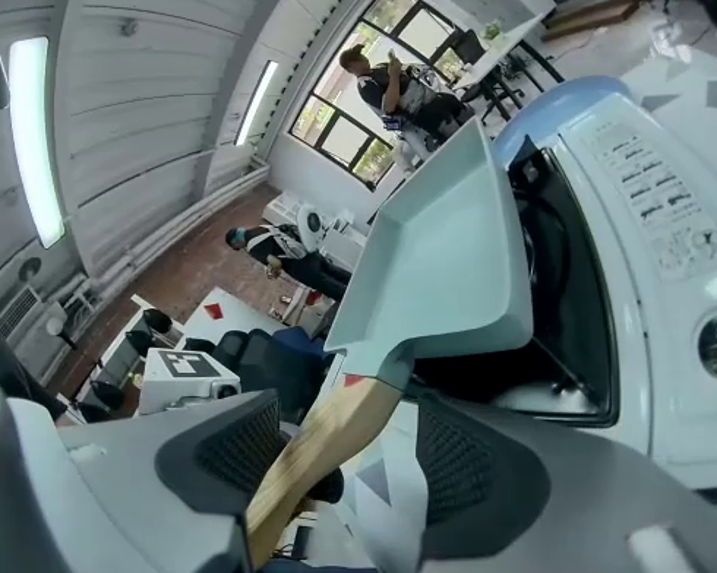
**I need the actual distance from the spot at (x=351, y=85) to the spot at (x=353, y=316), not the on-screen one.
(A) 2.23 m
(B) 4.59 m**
(B)

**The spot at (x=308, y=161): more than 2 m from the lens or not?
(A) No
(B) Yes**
(B)

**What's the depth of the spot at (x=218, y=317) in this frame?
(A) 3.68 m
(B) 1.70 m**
(B)

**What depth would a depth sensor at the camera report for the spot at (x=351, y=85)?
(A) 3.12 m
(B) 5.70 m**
(A)

